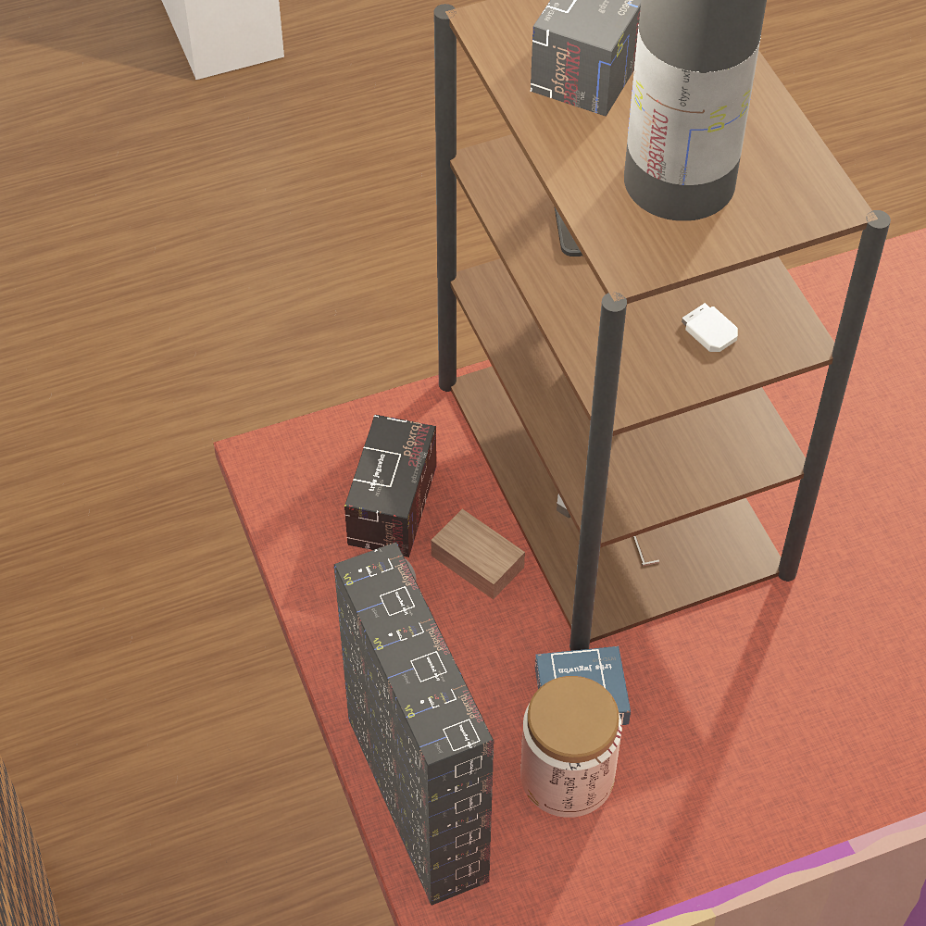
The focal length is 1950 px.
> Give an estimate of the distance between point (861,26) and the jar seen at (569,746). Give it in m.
2.19
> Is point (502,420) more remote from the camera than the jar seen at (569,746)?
Yes.
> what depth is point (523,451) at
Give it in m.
2.01
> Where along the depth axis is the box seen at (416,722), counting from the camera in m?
1.53
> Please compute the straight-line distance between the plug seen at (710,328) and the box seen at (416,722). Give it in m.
0.42
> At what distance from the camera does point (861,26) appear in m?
3.52
